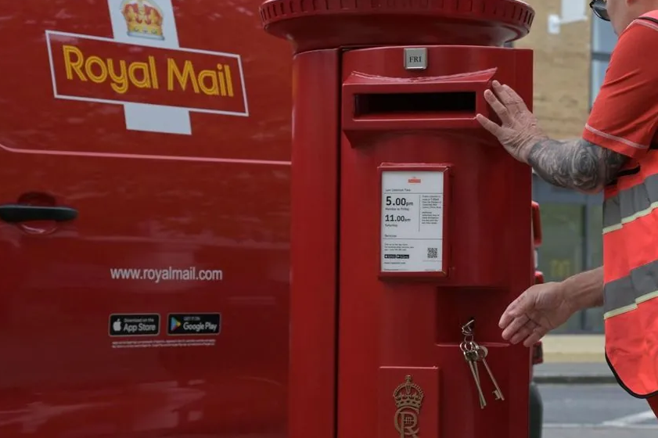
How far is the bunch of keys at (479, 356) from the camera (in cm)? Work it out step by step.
Opposite edges: (469, 319), (496, 399)
Real size ≈ 21.5 cm
Apparent size = √((496 - 469)² + (399 - 319)²) = 84 px
Focal length ≈ 1170 px
Distance from the camera = focal length × real size / apparent size = 1170 × 21.5 / 84 = 299.5 cm
